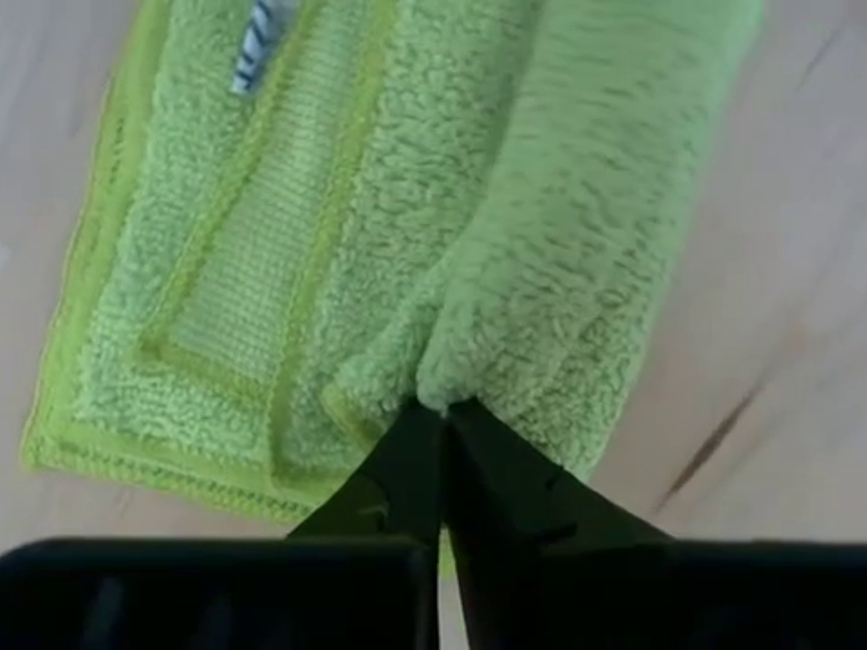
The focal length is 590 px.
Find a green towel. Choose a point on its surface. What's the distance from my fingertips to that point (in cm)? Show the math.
Where the fingertips would meet: pixel (434, 433), depth ~ 11.0 cm
Green towel: pixel (378, 235), depth ~ 11.1 cm
Forward = object depth - fingertip depth = 11.1 - 11.0 = 0.1 cm
Right of the fingertips ~ -1.1 cm
Down from the fingertips ~ -3.7 cm
Straight-line distance = sqrt(forward**2 + right**2 + down**2) = sqrt(0.1**2 + (-1.1)**2 + (-3.7)**2) = 3.9 cm
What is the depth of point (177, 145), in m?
0.11
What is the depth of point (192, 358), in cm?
11.6
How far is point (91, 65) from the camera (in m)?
0.11
